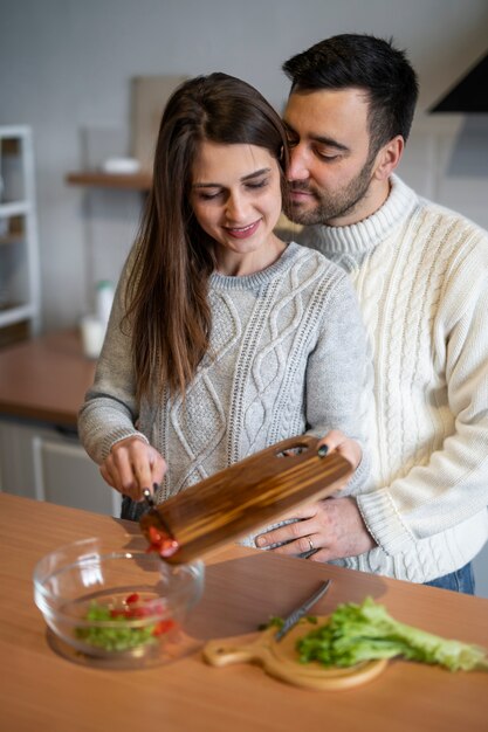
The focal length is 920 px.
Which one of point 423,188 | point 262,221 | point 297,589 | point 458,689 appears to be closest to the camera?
point 458,689

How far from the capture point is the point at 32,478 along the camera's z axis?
2705 mm

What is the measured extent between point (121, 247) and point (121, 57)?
624 mm

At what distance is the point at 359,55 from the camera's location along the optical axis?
1.53 metres

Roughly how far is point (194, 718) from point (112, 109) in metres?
2.52

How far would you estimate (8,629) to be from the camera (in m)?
1.04

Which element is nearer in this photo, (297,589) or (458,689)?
(458,689)

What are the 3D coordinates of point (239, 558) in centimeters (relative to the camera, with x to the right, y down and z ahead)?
(-1, 25, 120)

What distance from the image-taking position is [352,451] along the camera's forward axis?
4.03ft

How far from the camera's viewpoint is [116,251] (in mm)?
3215

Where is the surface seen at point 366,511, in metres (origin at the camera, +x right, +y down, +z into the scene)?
(0.19, 0.23, 1.45)

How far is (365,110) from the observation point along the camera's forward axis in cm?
154

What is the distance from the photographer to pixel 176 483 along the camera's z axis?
143 centimetres

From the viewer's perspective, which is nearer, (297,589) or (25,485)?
(297,589)

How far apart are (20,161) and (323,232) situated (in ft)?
6.33

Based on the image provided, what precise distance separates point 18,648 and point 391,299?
86 centimetres

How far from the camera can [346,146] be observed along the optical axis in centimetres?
154

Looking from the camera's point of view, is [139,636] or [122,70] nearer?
[139,636]

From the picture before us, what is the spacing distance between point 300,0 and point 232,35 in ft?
0.81

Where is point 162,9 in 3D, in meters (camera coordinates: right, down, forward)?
(-0.25, -1.10, 2.86)

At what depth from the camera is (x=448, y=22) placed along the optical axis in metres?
2.45

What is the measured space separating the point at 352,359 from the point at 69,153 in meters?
2.07

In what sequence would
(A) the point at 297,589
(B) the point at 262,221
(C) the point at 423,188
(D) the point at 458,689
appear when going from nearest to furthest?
(D) the point at 458,689 → (A) the point at 297,589 → (B) the point at 262,221 → (C) the point at 423,188
